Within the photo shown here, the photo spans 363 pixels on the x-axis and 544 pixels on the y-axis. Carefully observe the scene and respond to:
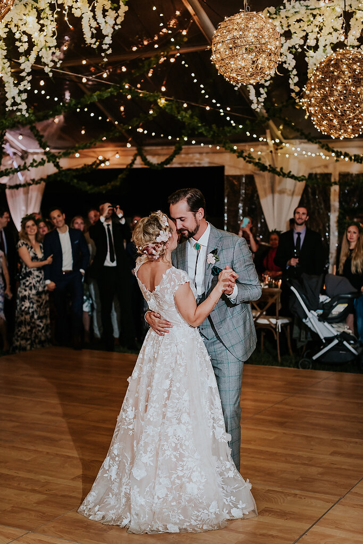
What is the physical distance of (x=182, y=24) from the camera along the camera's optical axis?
7.04m

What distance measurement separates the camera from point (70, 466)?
3.71m

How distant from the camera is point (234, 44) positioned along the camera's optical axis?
15.0 feet

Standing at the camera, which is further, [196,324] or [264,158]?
[264,158]

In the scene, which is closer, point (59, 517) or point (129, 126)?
point (59, 517)

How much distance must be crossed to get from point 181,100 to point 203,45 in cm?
138

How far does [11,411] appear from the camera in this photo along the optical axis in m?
4.91

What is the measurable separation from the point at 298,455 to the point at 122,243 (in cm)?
394

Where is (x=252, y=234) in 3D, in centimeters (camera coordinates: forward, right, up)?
(994, 116, 62)

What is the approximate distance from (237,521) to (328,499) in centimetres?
58

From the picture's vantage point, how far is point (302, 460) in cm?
379

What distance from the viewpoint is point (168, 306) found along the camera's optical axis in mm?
2916

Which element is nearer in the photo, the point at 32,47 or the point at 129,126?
the point at 32,47

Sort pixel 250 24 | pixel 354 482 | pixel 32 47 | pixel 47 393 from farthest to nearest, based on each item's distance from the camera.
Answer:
pixel 32 47 > pixel 47 393 > pixel 250 24 > pixel 354 482

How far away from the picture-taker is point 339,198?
957cm

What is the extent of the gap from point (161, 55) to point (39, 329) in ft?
12.5

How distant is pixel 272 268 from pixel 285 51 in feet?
8.62

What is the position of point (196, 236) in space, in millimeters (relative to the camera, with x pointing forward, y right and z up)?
(3139, 80, 183)

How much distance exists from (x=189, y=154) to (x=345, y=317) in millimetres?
5083

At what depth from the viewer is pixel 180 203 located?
2.97 m

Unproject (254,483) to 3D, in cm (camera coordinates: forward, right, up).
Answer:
(343, 42, -120)

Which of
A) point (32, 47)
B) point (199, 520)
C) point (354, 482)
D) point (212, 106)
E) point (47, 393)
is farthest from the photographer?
point (212, 106)

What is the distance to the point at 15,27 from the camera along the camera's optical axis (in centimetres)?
653
